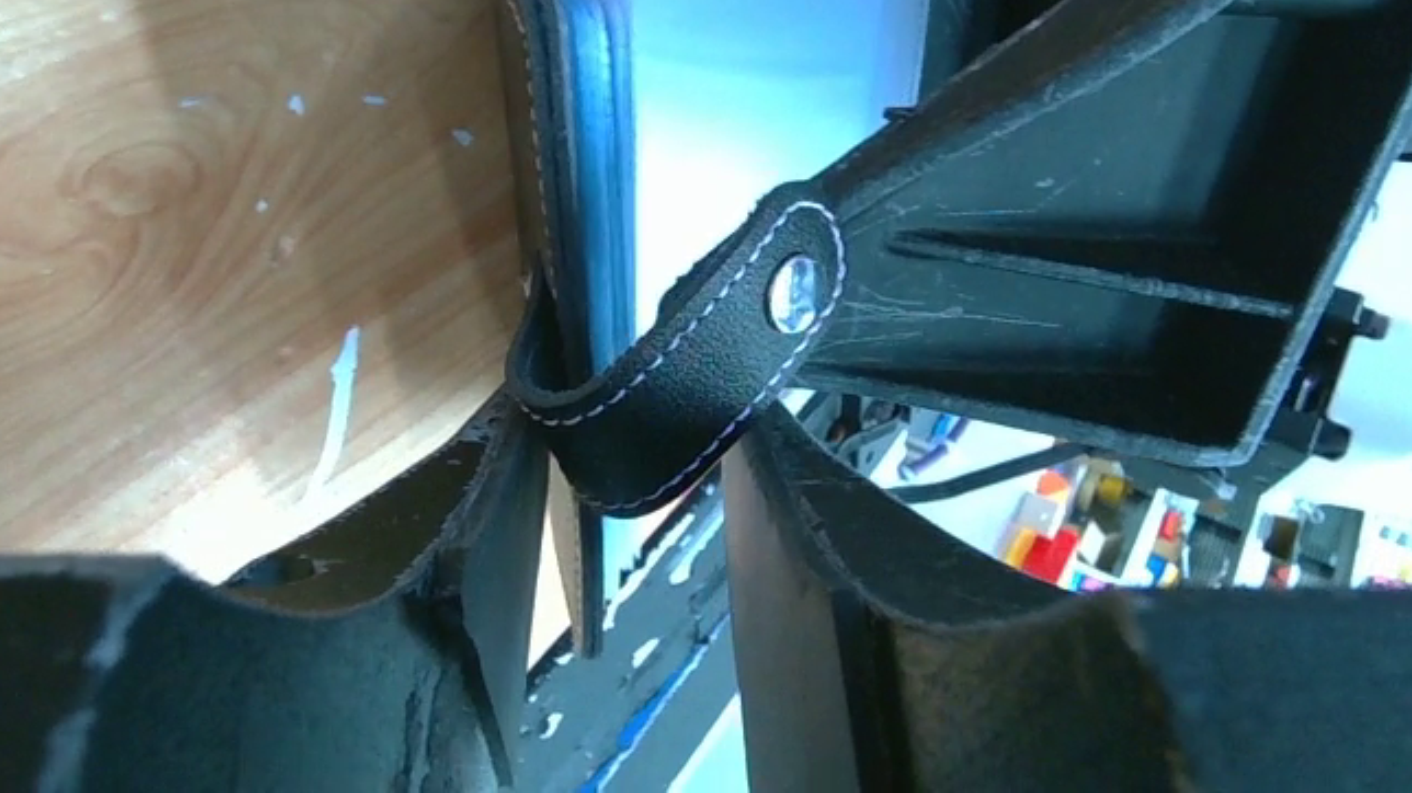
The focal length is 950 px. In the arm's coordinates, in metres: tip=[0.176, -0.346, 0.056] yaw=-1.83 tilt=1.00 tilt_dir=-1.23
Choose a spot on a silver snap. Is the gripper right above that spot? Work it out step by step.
Silver snap: at (794, 294)
Where the gripper would land: (431, 304)
Offset right in the image ≈ -0.005 m (measured parallel to the ground, though from here the point appears right of the landing spot)
Offset up in the image ≈ 0.026 m
Image right, in the arm's axes = (cos(yaw), sin(yaw)) = (cos(-1.83), sin(-1.83)) = (-0.256, -0.967)
Image up, in the arm's axes = (-sin(yaw), cos(yaw)) = (0.967, -0.256)
Move = offset right × image right + offset up × image up = -0.005 × (-0.256, -0.967) + 0.026 × (0.967, -0.256) = (0.026, -0.002) m
New position = tip + move = (0.176, -0.346) + (0.026, -0.002) = (0.202, -0.348) m
Length of the move = √(0.026² + (-0.002)²) = 0.026 m
Lined up (within 0.02 m)? 0.026 ≥ 0.02, so no
